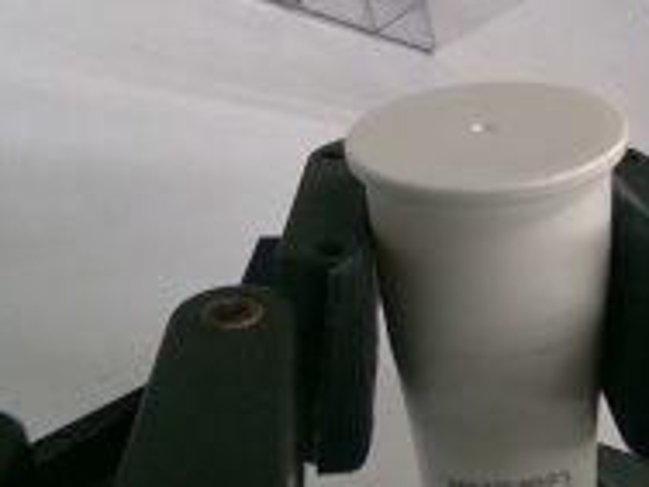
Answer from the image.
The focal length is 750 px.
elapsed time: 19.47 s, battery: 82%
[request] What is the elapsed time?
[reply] The elapsed time is 19.47 s.
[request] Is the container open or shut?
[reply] shut
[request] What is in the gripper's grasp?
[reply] a white tapered container
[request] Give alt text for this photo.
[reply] A black robotic gripper holds a white tapered container above a pale surface.
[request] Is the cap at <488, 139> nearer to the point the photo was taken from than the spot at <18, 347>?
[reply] Yes
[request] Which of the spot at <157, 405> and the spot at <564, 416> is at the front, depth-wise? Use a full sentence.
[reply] Of the spot at <564, 416> and the spot at <157, 405>, the one nearer the lens is the spot at <157, 405>.
